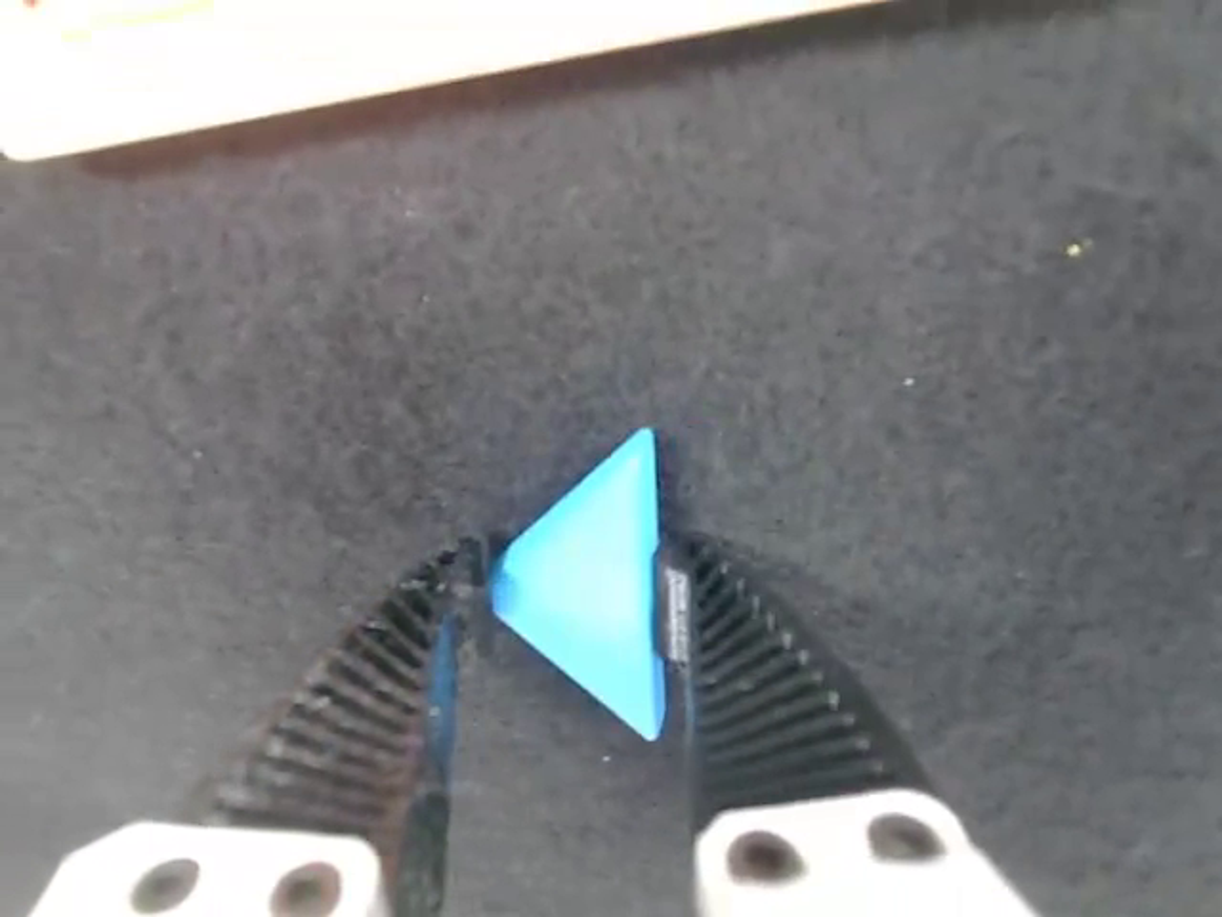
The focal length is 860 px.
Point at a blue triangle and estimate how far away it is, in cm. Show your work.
Location: (598, 595)
Edge pixels: (489, 589), (655, 584)
Apparent span = sqrt((655 - 489)^2 + (589 - 584)^2) = 166 px
True span ≈ 2.4 cm
Distance = focal length * true span / apparent span = 860 * 2.4 / 166 = 12.4 cm
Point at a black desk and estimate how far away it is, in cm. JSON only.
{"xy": [993, 289], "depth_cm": 9.9}
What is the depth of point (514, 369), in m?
0.110
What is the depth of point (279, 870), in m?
0.072
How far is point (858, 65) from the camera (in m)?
0.090
